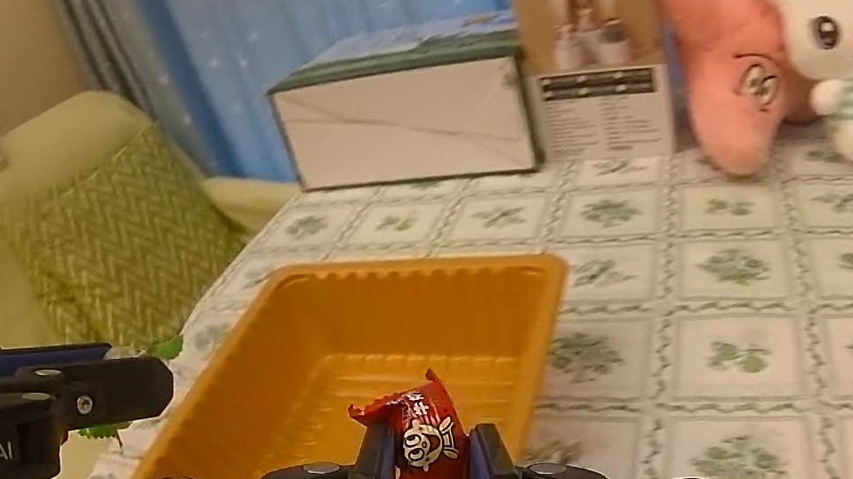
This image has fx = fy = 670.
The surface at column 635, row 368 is 0.0 centimeters above the table.
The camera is 29.9 centimeters above the table.
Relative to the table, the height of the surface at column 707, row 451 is 0.0 centimeters.
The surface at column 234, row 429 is 3.2 centimeters above the table.
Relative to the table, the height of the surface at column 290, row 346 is 2.8 centimeters.
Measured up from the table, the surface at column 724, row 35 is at 10.7 centimeters.
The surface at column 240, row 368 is 5.2 centimeters above the table.
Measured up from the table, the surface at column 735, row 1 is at 13.5 centimeters.
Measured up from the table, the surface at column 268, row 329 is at 5.0 centimeters.
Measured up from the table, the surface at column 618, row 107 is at 5.0 centimeters.
